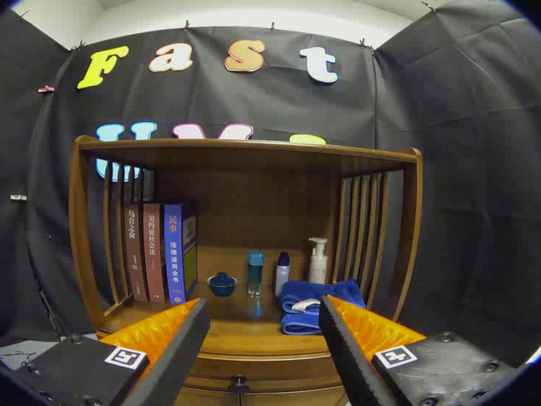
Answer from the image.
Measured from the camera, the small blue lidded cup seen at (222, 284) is 54.6 cm away.
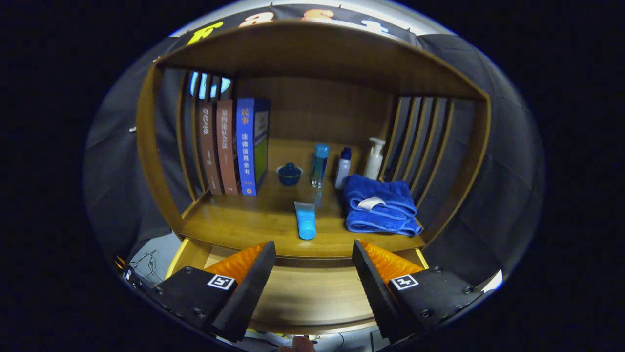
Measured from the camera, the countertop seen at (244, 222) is 29.5 cm away.
